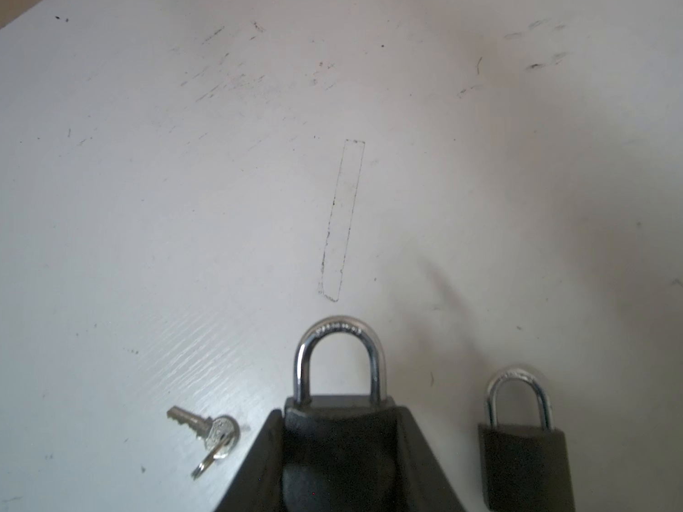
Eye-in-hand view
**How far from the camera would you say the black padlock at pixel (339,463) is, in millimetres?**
79

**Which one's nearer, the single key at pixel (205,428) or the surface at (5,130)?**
single key at pixel (205,428)

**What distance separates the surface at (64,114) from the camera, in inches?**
8.7

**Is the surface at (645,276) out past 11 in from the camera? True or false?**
false

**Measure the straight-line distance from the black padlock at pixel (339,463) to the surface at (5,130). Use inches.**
12.5

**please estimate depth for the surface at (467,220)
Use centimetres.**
16.1

